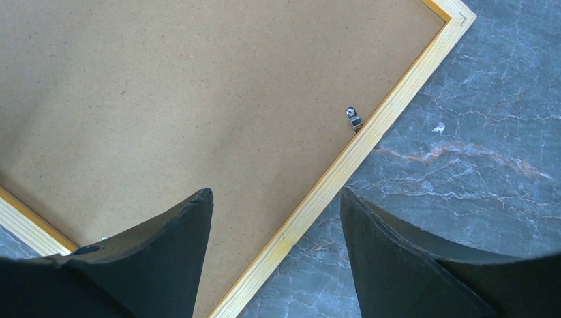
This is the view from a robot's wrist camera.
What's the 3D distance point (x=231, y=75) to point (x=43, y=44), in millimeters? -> 145 mm
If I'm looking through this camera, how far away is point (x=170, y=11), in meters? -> It's 0.225 m away.
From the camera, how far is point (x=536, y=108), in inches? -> Looks like 9.4 in.
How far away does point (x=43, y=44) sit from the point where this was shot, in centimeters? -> It's about 22.2 cm away.
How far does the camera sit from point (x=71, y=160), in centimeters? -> Point (x=71, y=160) sits about 22.3 cm away.
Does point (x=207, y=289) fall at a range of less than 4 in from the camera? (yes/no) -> no
